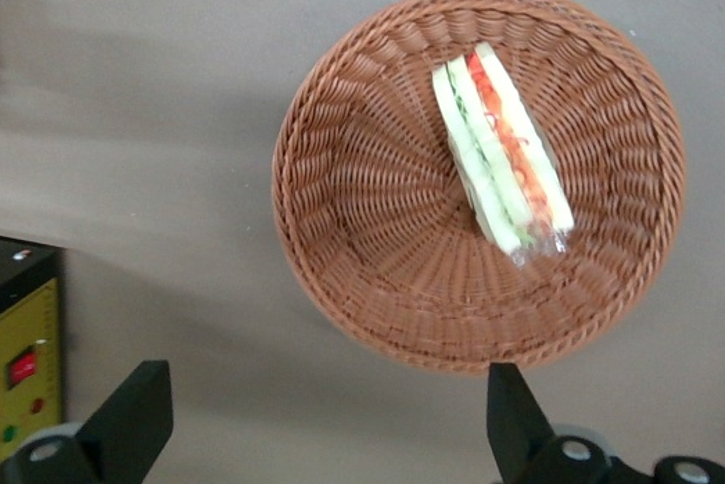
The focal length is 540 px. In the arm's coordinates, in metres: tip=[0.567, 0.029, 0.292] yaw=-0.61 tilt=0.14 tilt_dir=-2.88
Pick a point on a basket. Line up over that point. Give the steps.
Basket: pixel (391, 190)
Going straight down, the gripper lands at: (387, 170)
Gap right in the image ≈ 0.003 m
Gap up in the image ≈ -0.017 m
Image right, in the arm's axes = (cos(yaw), sin(yaw)) = (cos(-0.61), sin(-0.61)) = (0.820, -0.573)
Image up, in the arm's axes = (-sin(yaw), cos(yaw)) = (0.573, 0.820)
Move = gap right × image right + gap up × image up = 0.003 × (0.820, -0.573) + (-0.017) × (0.573, 0.820) = (-0.007, -0.016) m
Goal = tip + move = (0.567, 0.029) + (-0.007, -0.016) = (0.560, 0.013) m
Length of the move = √((-0.007)² + (-0.016)²) = 0.017 m
Lined up to begin with (within 0.02 m)? 0.017 < 0.02, so yes
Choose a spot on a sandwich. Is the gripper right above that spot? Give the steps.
Sandwich: pixel (502, 149)
Going straight down, the gripper lands at: (387, 170)
Gap right in the image ≈ 0.077 m
Gap up in the image ≈ 0.032 m
Image right, in the arm's axes = (cos(yaw), sin(yaw)) = (cos(-0.61), sin(-0.61)) = (0.820, -0.573)
Image up, in the arm's axes = (-sin(yaw), cos(yaw)) = (0.573, 0.820)
Move = gap right × image right + gap up × image up = 0.077 × (0.820, -0.573) + 0.032 × (0.573, 0.820) = (0.081, -0.018) m
Goal = tip + move = (0.567, 0.029) + (0.081, -0.018) = (0.648, 0.011) m
Length of the move = √(0.081² + (-0.018)²) = 0.083 m
Lined up (within 0.02 m)? 0.083 ≥ 0.02, so no
